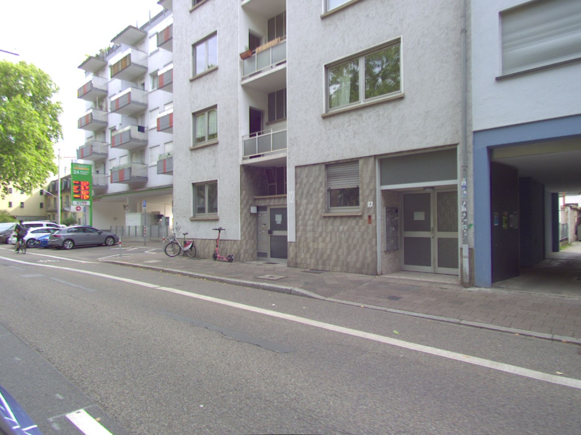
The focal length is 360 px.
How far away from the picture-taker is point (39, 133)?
53191 millimetres

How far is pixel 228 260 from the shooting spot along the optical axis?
42.3 feet

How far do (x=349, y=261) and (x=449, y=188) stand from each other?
3223 mm

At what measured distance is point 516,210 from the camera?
925 centimetres

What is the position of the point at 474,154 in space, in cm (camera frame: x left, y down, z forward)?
(-400, -133, 792)

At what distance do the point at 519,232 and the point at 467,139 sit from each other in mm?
3098

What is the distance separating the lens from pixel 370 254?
9.59m

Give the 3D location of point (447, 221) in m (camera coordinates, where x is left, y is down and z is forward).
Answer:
(-4.13, 0.11, 9.58)

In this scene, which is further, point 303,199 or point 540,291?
point 303,199

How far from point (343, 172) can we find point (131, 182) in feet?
75.3

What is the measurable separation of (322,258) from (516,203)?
17.1 feet

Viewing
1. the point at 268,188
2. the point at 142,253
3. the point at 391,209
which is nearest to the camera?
the point at 391,209

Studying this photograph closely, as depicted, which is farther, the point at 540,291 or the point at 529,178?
the point at 529,178

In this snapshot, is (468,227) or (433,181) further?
(433,181)

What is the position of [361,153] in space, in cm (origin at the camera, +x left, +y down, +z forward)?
(-190, -167, 974)

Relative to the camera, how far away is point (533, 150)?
7492 mm

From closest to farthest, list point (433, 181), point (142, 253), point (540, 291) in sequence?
point (540, 291) < point (433, 181) < point (142, 253)

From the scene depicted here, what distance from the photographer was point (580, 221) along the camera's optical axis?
30.4m

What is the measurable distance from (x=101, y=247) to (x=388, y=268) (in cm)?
2298

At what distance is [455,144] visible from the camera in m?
8.20

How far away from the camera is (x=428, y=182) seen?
8755mm

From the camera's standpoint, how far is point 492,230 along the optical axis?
7.81m

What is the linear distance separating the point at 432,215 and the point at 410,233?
783 millimetres
